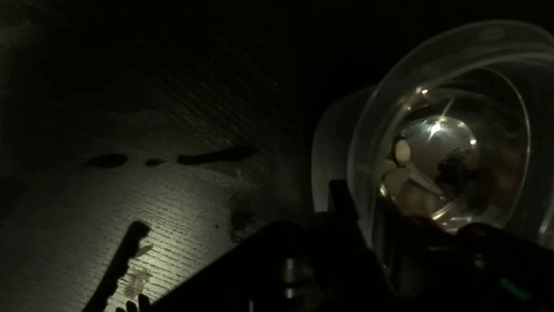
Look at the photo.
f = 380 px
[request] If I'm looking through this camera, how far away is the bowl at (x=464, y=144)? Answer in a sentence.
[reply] The distance from the camera to the bowl at (x=464, y=144) is 21.9 centimeters.
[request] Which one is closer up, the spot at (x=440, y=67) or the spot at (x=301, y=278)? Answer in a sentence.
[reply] Between the spot at (x=440, y=67) and the spot at (x=301, y=278), the one closer to the camera is the spot at (x=301, y=278).
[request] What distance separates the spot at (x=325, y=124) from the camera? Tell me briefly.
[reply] The spot at (x=325, y=124) sits 24.8 centimeters from the camera.
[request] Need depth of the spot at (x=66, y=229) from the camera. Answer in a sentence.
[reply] The spot at (x=66, y=229) appears at a camera distance of 22.7 centimeters.
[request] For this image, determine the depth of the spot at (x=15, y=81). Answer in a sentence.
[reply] From the lens, the spot at (x=15, y=81) is about 19.3 centimeters away.
